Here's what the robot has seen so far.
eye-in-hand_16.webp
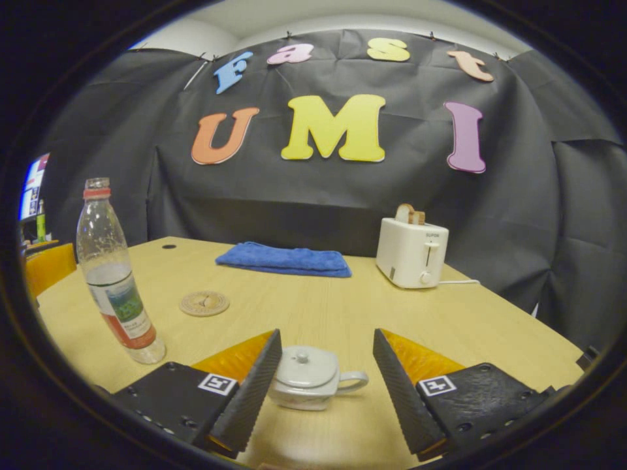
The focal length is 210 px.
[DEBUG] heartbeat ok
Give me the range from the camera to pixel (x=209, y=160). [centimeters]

74

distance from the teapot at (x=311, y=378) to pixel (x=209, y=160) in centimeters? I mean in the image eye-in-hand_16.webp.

88

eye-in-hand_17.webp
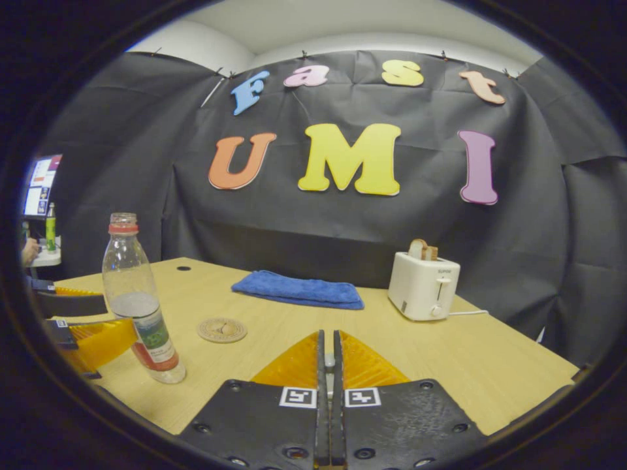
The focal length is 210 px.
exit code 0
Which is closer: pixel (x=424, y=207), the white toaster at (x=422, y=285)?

white toaster at (x=422, y=285)

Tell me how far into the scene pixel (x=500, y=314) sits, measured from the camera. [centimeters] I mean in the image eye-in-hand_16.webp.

26

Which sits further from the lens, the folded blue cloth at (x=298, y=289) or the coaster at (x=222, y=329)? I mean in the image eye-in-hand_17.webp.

folded blue cloth

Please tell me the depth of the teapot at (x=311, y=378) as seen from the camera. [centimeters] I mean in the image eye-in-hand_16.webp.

11

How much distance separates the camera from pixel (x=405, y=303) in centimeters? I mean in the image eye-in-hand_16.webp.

37

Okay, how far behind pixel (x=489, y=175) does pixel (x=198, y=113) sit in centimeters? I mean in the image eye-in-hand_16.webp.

25

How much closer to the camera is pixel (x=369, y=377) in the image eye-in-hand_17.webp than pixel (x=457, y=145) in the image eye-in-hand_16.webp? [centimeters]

43

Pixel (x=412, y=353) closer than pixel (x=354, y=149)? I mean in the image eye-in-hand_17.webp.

yes

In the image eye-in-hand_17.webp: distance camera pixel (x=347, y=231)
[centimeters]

69

